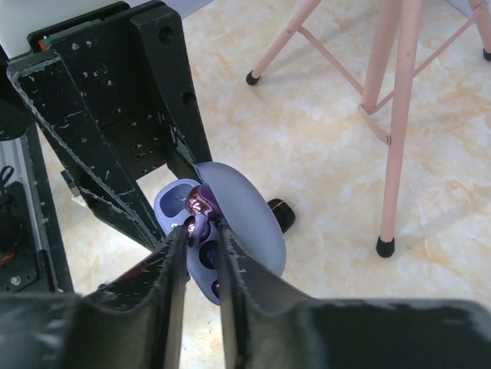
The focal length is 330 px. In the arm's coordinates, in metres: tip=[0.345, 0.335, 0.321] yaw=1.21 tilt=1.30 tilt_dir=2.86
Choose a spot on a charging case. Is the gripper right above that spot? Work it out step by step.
Charging case: at (248, 217)
Going straight down, the gripper lands at: (268, 298)
Error right in the image ≈ 0.023 m (measured parallel to the ground, though from here the point appears left of the landing spot)
Error up in the image ≈ 0.002 m
Image right, in the arm's axes = (cos(yaw), sin(yaw)) = (cos(1.21), sin(1.21)) = (0.353, 0.936)
Image up, in the arm's axes = (-sin(yaw), cos(yaw)) = (-0.936, 0.353)
Move = error right × image right + error up × image up = 0.023 × (0.353, 0.936) + 0.002 × (-0.936, 0.353) = (0.006, 0.022) m
New position = tip + move = (0.345, 0.335) + (0.006, 0.022) = (0.351, 0.357) m
Distance to move = √(0.006² + 0.022²) = 0.023 m
Lined up (within 0.02 m)? 0.023 ≥ 0.02, so no
